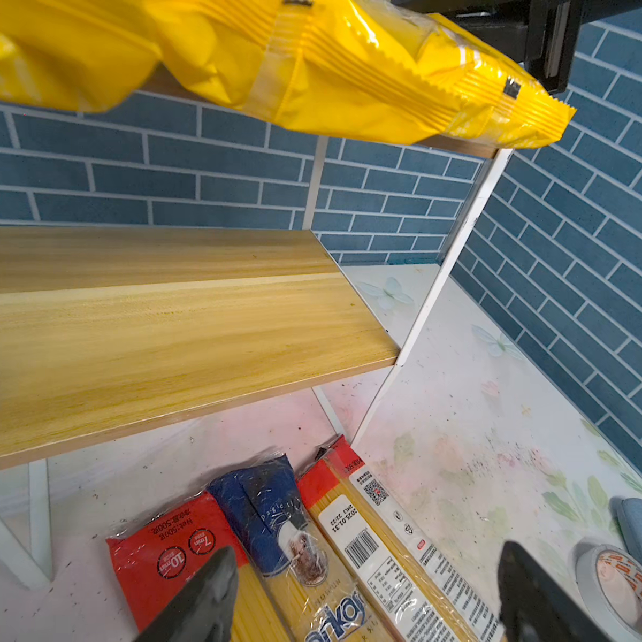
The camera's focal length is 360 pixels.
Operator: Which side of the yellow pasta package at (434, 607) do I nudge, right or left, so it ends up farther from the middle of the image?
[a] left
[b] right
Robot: [a]
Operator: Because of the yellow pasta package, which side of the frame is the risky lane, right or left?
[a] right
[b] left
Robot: [a]
